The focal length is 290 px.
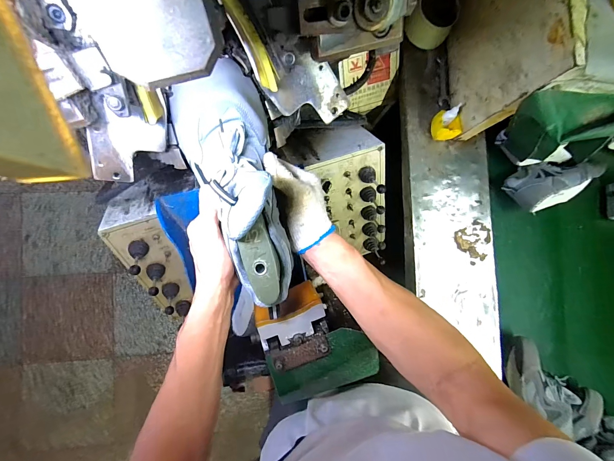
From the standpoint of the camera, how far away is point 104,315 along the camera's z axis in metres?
1.37

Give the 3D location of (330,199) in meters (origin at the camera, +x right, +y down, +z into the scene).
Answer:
(0.058, -0.077, 0.733)

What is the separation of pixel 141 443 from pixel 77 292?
1352 mm

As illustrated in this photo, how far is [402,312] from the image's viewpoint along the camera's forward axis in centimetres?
36.4

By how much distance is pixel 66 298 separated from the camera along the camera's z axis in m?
1.36

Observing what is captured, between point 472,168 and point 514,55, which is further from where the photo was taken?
point 472,168

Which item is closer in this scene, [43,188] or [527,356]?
[527,356]

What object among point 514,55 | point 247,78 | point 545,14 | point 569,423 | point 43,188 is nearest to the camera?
point 247,78

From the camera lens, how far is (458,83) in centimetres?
78.5

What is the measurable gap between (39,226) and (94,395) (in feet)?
2.70

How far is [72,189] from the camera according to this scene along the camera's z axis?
4.410 feet

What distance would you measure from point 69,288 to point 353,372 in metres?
1.46

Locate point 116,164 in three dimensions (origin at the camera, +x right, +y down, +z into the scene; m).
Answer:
(-0.241, -0.083, 0.372)

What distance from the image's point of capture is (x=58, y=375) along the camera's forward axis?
1.33m

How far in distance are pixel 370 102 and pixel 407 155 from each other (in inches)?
8.02

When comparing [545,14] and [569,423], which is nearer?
[545,14]

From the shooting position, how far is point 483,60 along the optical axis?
69.3cm

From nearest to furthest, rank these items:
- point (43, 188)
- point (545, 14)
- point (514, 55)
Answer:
1. point (545, 14)
2. point (514, 55)
3. point (43, 188)

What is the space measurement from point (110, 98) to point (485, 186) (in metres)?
0.87

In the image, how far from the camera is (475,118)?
0.72 meters

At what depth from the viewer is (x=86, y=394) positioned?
1365 millimetres

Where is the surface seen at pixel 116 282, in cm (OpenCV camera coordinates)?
(-88.5, 24.0, 136.8)

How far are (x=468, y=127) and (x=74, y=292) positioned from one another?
1.70 meters
